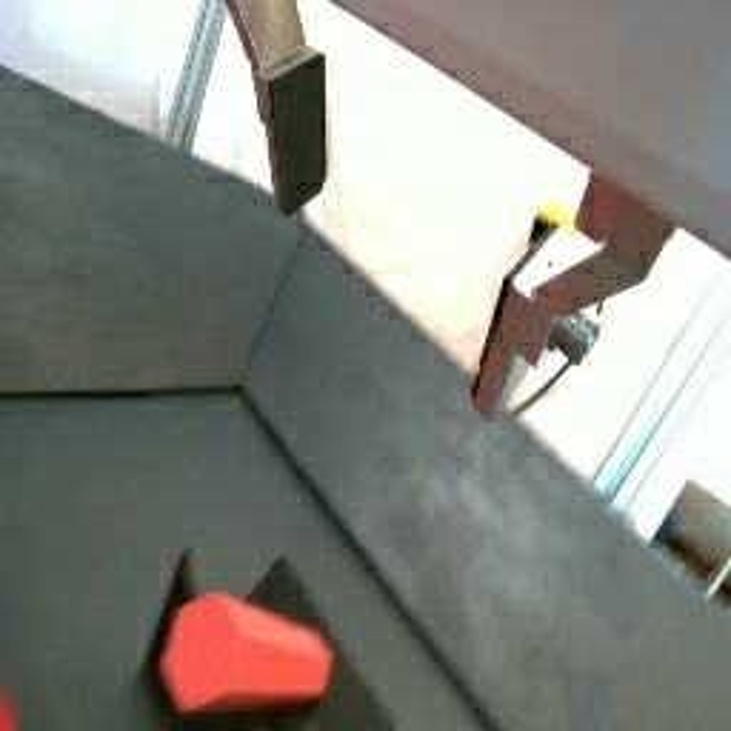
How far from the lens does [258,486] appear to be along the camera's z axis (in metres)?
0.443

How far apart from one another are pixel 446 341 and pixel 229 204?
324 mm

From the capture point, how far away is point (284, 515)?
0.433 meters

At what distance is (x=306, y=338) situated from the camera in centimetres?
56.6

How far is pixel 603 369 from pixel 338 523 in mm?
347

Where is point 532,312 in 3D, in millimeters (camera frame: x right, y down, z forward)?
(43, -10, 108)

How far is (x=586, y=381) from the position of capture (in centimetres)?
54.6

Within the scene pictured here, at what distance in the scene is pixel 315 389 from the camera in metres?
0.533

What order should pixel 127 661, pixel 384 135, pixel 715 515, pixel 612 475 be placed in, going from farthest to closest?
pixel 715 515 → pixel 384 135 → pixel 612 475 → pixel 127 661

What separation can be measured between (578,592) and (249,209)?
0.491m

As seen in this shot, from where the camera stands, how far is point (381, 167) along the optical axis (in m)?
0.683

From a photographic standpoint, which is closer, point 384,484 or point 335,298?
point 384,484

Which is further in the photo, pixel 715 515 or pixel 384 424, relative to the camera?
pixel 715 515

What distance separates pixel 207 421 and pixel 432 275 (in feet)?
1.144

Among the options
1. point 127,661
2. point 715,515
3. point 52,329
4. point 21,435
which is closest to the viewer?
point 127,661

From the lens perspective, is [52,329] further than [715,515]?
No

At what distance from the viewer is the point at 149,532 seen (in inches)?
13.31

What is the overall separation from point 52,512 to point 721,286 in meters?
0.633

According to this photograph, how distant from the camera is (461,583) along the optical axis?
424mm

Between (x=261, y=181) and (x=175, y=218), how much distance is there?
1.307ft

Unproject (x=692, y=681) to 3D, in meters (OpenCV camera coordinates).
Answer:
(0.285, 0.199, 0.377)

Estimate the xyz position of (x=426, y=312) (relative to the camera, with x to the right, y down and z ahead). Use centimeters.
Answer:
(10.2, -6.1, 65.3)

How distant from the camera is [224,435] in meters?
0.473
